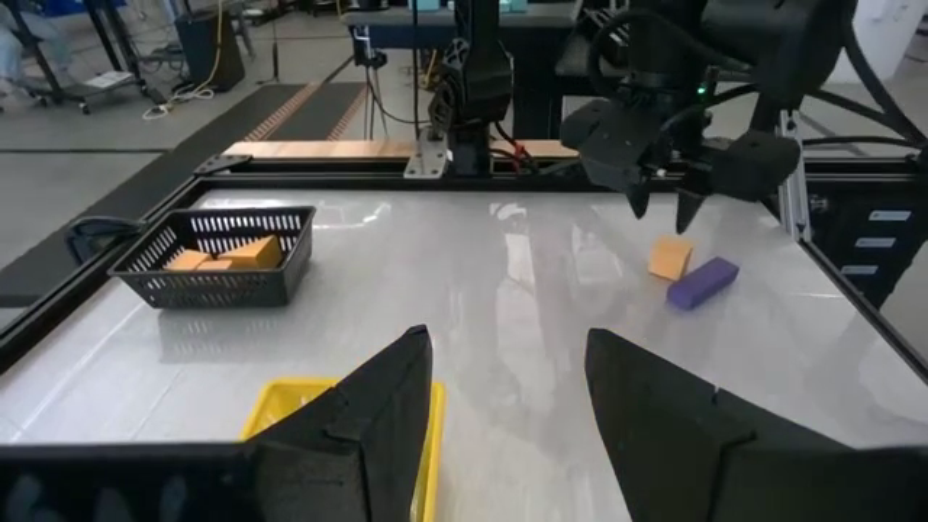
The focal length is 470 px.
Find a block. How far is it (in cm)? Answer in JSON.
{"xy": [667, 260], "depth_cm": 47.9}
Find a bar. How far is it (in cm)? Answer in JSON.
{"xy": [702, 283], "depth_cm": 45.6}
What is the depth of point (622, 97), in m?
0.350
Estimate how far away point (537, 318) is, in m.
0.449
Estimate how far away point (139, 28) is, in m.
4.799
